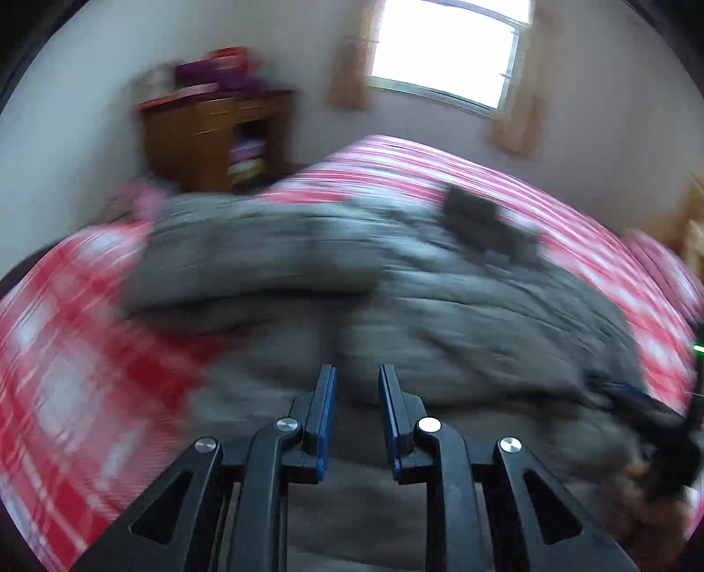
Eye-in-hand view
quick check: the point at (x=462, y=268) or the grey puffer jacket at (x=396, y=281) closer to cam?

grey puffer jacket at (x=396, y=281)

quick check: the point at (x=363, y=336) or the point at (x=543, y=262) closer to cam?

point at (x=363, y=336)

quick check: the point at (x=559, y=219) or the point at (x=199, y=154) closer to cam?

point at (x=559, y=219)

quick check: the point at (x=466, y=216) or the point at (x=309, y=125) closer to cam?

point at (x=466, y=216)

